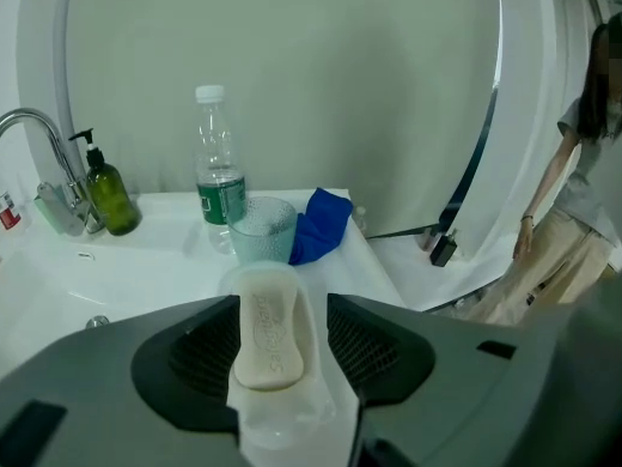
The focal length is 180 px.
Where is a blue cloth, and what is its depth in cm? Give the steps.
Position in the image: (323, 220)
Endpoints: (307, 263), (332, 194)
Size in the image = sqrt((332 - 307)**2 + (263 - 194)**2) = 73 px
Real size ~ 12.3 cm
Depth = focal length * real size / size in the image = 180 * 12.3 / 73 = 30.3 cm
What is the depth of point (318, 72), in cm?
39.3
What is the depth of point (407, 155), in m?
0.557
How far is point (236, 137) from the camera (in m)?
0.456
